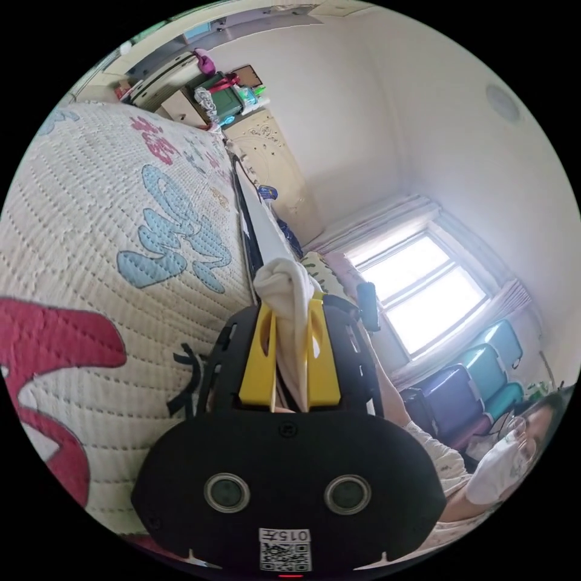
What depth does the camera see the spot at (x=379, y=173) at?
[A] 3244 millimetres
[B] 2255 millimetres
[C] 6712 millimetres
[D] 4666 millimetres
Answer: B
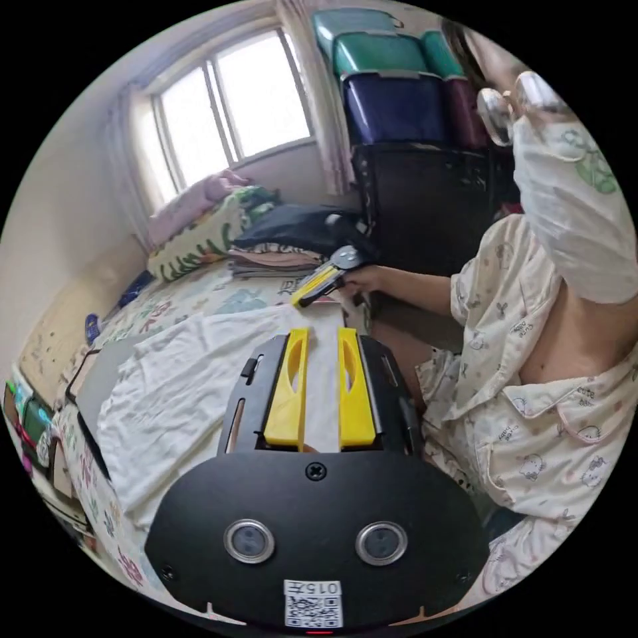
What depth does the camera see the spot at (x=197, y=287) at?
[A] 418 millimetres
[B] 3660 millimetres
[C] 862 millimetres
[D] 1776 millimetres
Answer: C
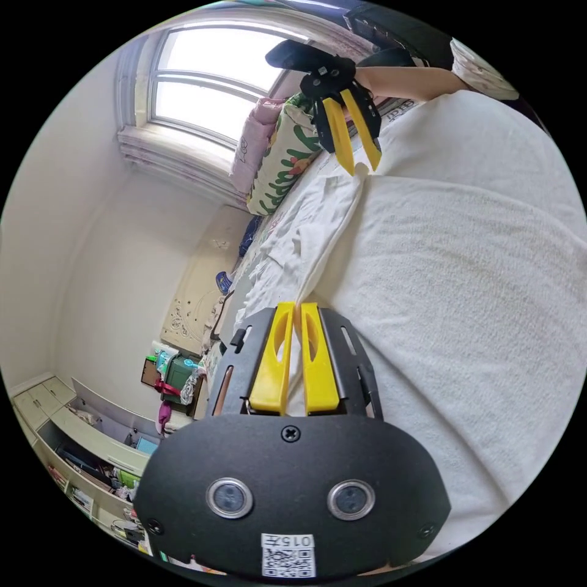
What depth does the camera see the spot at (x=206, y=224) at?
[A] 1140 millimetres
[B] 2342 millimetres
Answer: B
